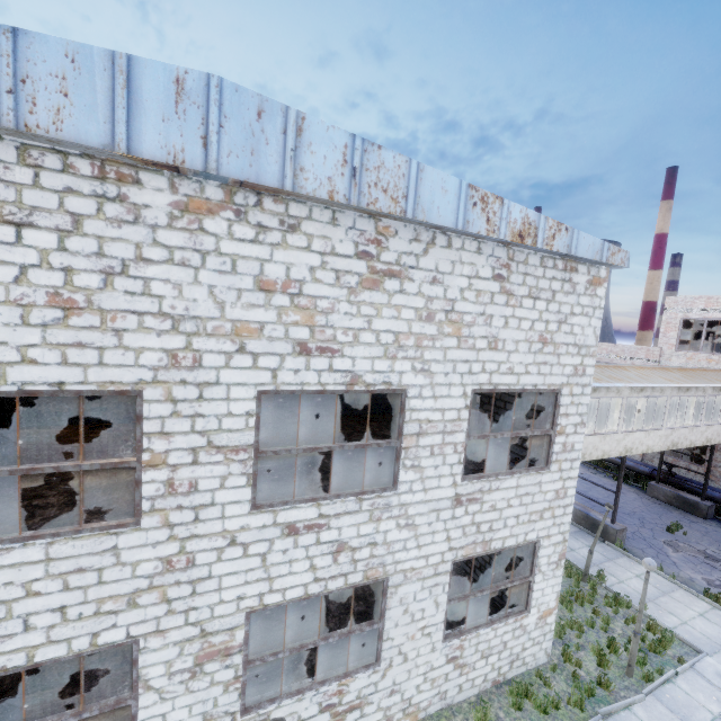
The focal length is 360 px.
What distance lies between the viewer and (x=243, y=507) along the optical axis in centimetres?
609

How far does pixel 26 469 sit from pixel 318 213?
554 cm

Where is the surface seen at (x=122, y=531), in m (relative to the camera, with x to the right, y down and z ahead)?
(-3.56, 2.55, 5.39)

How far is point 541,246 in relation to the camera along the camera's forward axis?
7.64m

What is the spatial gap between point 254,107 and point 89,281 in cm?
329

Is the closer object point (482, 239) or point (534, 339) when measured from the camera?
point (482, 239)

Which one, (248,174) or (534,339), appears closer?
(248,174)

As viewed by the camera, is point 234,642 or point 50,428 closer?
point 234,642

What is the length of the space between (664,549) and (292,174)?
21719mm

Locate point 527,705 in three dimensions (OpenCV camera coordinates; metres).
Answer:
(4.17, 8.61, 8.99)

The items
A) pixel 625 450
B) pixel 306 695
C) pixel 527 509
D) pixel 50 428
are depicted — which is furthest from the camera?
pixel 625 450

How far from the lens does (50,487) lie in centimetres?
845

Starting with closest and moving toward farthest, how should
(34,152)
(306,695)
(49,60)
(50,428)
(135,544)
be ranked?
(49,60), (34,152), (135,544), (306,695), (50,428)

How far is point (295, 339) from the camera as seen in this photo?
19.9 feet

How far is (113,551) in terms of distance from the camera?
17.6ft

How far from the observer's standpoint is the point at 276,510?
6.34 metres

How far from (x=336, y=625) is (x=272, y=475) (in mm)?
4796

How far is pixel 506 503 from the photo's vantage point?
8.69m

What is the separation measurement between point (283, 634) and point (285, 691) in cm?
318

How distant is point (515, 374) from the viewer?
8.25m

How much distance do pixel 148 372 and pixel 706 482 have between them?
89.5 ft

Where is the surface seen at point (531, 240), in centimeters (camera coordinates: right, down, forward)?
(355, -250, 751)

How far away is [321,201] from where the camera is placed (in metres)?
5.77
